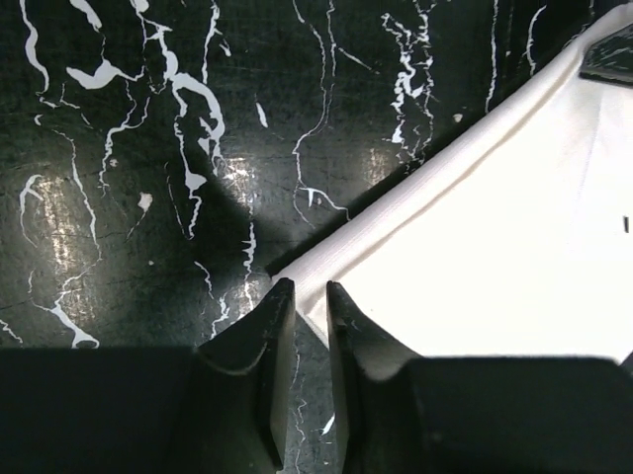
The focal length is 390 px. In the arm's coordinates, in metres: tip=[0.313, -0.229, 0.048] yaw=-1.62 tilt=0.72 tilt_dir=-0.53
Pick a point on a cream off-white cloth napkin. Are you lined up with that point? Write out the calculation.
Cream off-white cloth napkin: at (497, 254)
Spot straight below the gripper: (285, 265)
Gap right in the image ≈ 0.127 m
Gap up in the image ≈ -0.005 m, ignoring height (the point only appears above the landing spot because of the viewpoint)
Image right, in the arm's axes = (cos(yaw), sin(yaw)) = (cos(-1.62), sin(-1.62)) = (-0.049, -0.999)
Image up, in the arm's axes = (-sin(yaw), cos(yaw)) = (0.999, -0.049)
Move = gap right × image right + gap up × image up = 0.127 × (-0.049, -0.999) + (-0.005) × (0.999, -0.049) = (-0.011, -0.127) m
Goal = tip + move = (0.313, -0.229) + (-0.011, -0.127) = (0.302, -0.356) m
Length of the move = √((-0.011)² + (-0.127)²) = 0.127 m
Lined up (within 0.02 m)? 0.127 ≥ 0.02, so no
